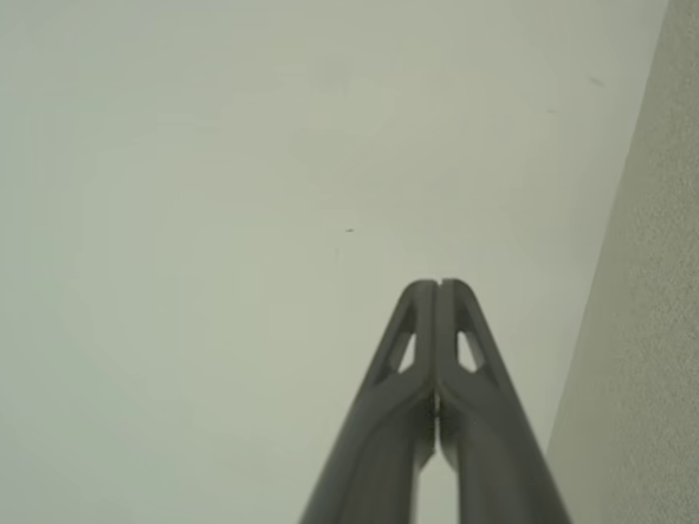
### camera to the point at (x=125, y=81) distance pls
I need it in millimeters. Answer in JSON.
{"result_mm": 537}

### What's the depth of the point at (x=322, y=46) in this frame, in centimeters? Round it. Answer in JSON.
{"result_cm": 50}

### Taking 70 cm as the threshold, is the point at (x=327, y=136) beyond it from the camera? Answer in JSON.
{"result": false}

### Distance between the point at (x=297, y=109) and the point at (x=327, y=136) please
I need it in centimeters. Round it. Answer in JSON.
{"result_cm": 3}

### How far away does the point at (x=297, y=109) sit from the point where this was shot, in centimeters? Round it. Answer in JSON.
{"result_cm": 52}

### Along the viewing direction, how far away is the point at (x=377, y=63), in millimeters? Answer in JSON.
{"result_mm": 500}

